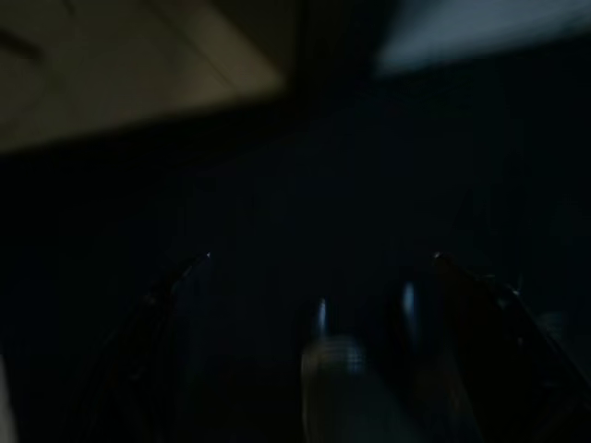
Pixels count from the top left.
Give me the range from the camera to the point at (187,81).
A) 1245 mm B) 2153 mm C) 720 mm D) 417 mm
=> C
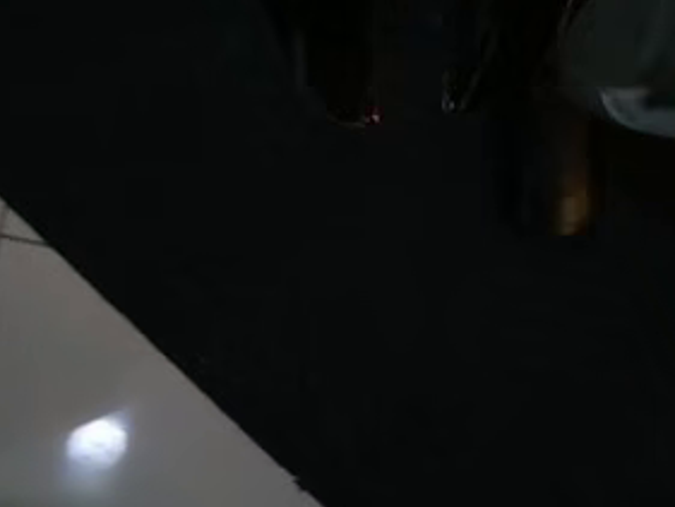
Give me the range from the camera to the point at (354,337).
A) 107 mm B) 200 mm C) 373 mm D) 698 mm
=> D
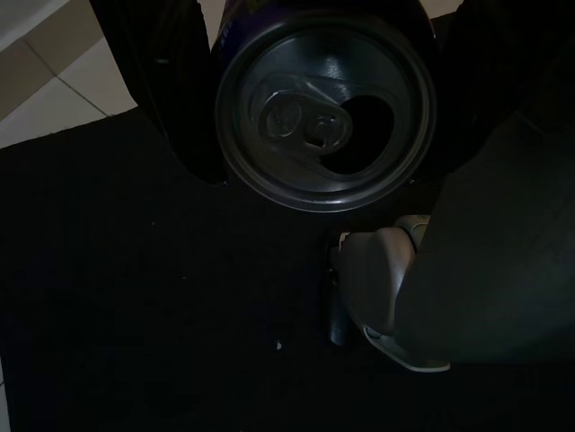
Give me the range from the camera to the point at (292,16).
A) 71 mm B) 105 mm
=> A
